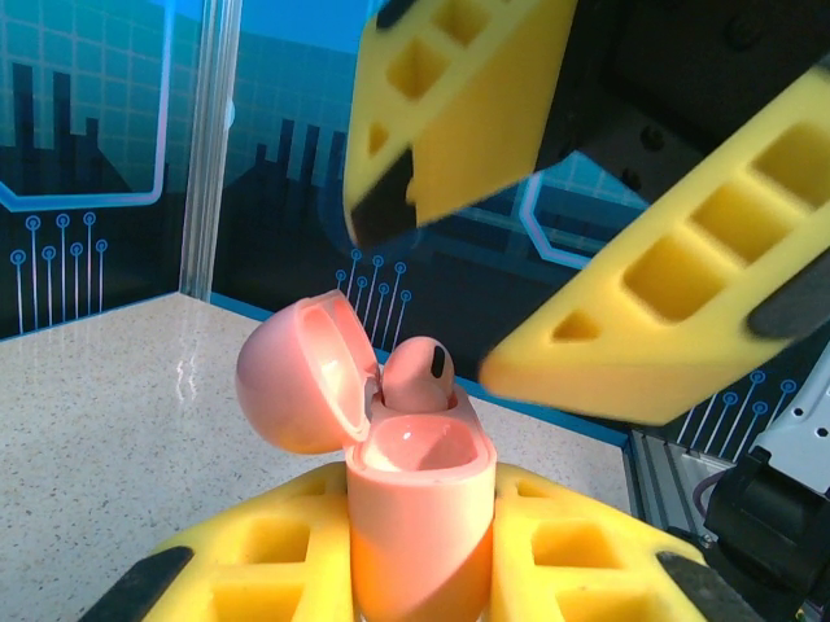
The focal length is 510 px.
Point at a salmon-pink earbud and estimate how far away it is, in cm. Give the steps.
Pixel: (419, 372)
Opposite edges: (383, 375), (453, 375)
Size in the image = 453 - 383 = 70 px
True size: about 1.3 cm
Distance = focal length * true size / size in the image = 510 * 1.3 / 70 = 9.5 cm
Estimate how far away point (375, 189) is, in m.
0.089
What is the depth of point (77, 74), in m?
0.581
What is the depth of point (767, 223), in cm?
6.7
